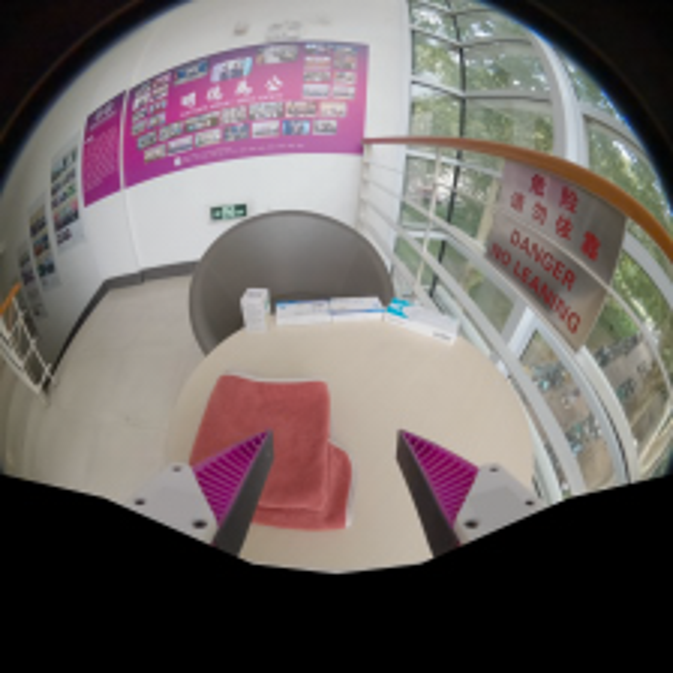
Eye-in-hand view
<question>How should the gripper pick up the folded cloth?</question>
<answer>Pinch it gently by a folded edge and lift slowly so it doesn't come unfolded.</answer>
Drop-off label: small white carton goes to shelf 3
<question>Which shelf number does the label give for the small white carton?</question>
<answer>The label says it goes to shelf 3.</answer>
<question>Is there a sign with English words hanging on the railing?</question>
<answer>Yes, there is.</answer>
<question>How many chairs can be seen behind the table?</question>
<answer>Just one.</answer>
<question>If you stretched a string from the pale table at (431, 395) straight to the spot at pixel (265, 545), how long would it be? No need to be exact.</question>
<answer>About 33 centimeters.</answer>
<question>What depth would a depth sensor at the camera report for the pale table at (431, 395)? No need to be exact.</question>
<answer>It's 40 centimeters away.</answer>
